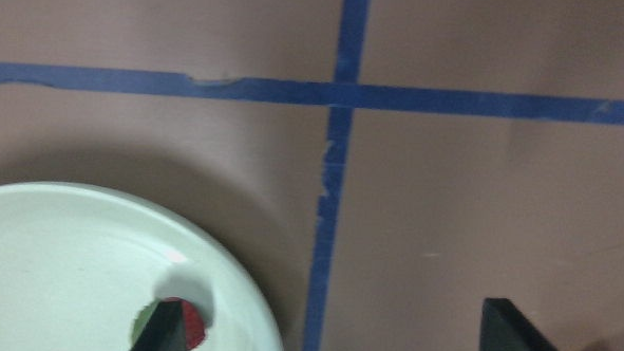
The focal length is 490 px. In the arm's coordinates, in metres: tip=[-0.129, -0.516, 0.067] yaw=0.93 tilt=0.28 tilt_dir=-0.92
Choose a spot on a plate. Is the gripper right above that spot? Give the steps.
Plate: at (58, 262)
Going straight down, the gripper lands at: (335, 208)
Error right in the picture: about -0.134 m
Error up in the picture: about -0.030 m
Picture right, in the arm's axes = (cos(yaw), sin(yaw)) = (cos(0.93), sin(0.93)) = (0.598, 0.802)
Picture up, in the arm's axes = (-sin(yaw), cos(yaw)) = (-0.802, 0.598)
Move = error right * picture right + error up * picture up = -0.134 * (0.598, 0.802) + (-0.030) * (-0.802, 0.598) = (-0.056, -0.125) m
Target = tip + move = (-0.129, -0.516) + (-0.056, -0.125) = (-0.185, -0.641) m
Distance to move = sqrt((-0.056)^2 + (-0.125)^2) = 0.137 m
Lined up (within 0.02 m)? 0.137 >= 0.02, so no
